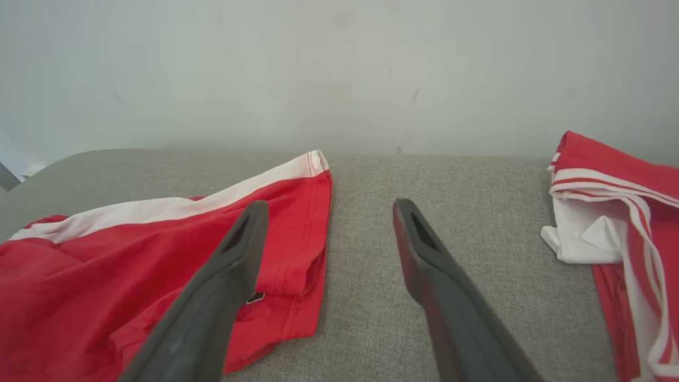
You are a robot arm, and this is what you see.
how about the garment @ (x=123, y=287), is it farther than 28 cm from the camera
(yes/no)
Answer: no
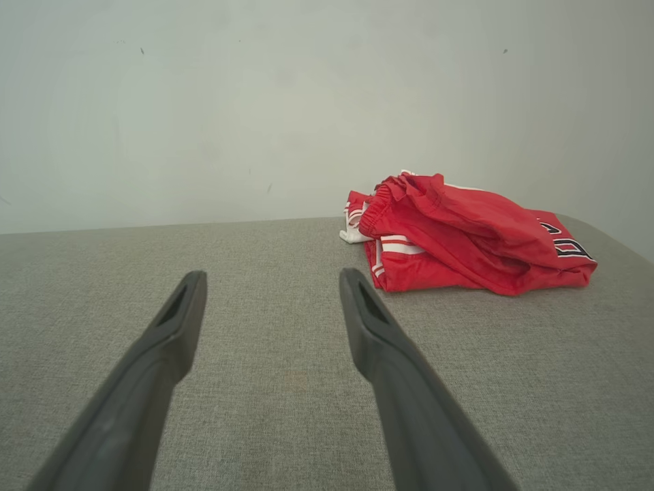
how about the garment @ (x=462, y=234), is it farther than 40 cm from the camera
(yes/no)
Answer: no
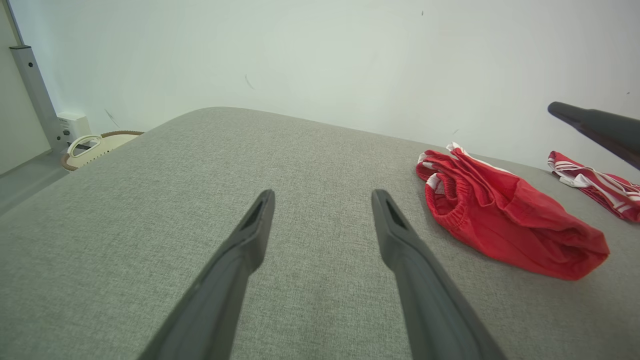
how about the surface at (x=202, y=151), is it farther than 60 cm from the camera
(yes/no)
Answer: no
